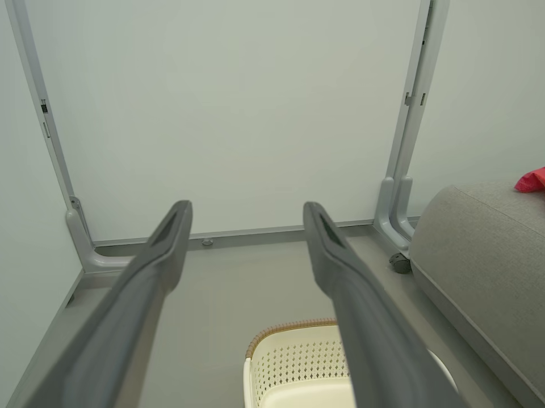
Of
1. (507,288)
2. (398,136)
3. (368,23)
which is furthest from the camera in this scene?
(398,136)

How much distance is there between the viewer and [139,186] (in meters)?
0.73

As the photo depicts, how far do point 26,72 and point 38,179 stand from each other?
0.21m

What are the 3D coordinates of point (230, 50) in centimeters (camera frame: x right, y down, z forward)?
(-9.8, -36.7, 64.0)

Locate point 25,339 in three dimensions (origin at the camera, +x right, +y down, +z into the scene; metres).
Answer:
(-0.441, 0.246, 0.442)

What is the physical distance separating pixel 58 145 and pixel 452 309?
97.2 centimetres

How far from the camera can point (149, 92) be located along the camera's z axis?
0.63 m

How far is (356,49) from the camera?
716mm

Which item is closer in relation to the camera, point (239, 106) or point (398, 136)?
point (239, 106)

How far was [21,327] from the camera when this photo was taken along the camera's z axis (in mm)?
432

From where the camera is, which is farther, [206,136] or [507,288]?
[206,136]

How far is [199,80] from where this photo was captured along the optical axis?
2.137 feet

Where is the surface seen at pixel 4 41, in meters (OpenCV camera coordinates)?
(-0.459, -0.281, 0.400)

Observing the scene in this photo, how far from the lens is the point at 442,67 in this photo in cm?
78.8

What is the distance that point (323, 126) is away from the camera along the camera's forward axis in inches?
31.03

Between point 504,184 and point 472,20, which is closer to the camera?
point 504,184

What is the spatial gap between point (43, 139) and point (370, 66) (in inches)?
31.43

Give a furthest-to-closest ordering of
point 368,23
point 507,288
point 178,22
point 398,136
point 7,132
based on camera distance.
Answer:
1. point 398,136
2. point 368,23
3. point 178,22
4. point 507,288
5. point 7,132

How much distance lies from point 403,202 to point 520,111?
1.475ft

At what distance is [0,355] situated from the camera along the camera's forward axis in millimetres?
381

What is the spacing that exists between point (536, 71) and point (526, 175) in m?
0.54

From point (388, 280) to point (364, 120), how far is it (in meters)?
0.45

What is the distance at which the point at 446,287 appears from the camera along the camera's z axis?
629 mm
